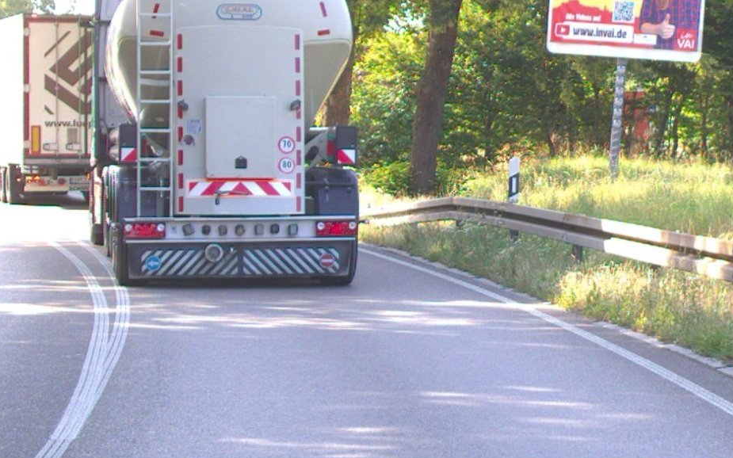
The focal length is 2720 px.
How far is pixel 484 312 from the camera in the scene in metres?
24.3

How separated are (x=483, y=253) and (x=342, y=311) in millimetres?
8493

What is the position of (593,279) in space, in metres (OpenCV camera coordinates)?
(2.17, 0.48, 25.86)

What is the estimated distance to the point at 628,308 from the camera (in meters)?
23.5

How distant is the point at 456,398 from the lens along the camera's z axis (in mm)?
16057

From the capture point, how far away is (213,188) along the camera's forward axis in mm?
27750

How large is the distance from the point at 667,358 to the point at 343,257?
8.81 m

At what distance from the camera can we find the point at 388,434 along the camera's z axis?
46.4 ft

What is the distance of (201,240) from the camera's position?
27561 millimetres

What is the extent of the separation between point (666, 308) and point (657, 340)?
1455 millimetres

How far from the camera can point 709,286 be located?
21.1 m

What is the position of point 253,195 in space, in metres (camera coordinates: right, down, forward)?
(-1.13, -0.34, 27.56)

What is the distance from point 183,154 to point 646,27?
566 inches

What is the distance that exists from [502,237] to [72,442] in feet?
59.5

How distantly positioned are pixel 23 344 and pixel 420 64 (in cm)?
3429

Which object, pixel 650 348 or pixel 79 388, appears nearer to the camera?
pixel 79 388

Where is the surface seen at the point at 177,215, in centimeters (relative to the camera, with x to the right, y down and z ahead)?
(-192, -14, 2774)

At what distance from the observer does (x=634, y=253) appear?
91.5ft

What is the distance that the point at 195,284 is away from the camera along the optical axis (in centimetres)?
2821
